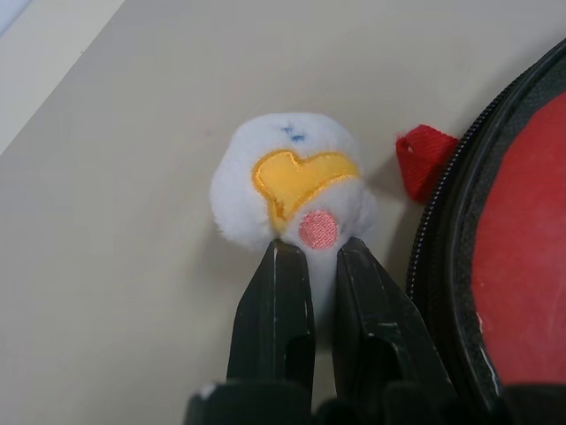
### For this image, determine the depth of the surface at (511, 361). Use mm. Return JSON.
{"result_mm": 85}

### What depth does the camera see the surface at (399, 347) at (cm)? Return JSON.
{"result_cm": 6.1}

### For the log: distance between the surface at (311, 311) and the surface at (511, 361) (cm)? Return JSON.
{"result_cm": 5.6}

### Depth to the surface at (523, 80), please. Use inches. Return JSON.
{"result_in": 4.2}

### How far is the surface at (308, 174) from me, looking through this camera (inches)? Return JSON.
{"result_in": 3.6}

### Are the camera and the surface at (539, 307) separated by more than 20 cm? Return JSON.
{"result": false}

